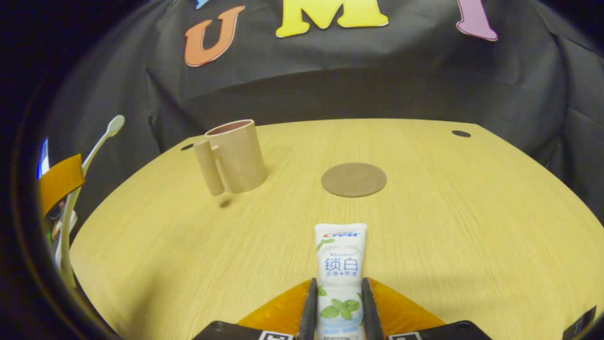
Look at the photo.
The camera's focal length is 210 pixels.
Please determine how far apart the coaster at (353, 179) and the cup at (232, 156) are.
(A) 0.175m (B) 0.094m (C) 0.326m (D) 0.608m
A
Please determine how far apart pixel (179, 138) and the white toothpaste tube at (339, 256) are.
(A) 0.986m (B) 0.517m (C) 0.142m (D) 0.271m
A
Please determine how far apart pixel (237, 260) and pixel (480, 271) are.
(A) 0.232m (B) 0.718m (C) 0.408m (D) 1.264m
A
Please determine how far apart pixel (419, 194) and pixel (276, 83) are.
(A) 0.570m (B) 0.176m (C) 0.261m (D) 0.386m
A
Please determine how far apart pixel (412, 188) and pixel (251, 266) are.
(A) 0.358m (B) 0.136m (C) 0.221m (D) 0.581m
C
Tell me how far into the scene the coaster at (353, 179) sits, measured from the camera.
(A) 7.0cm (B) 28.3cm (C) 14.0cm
B
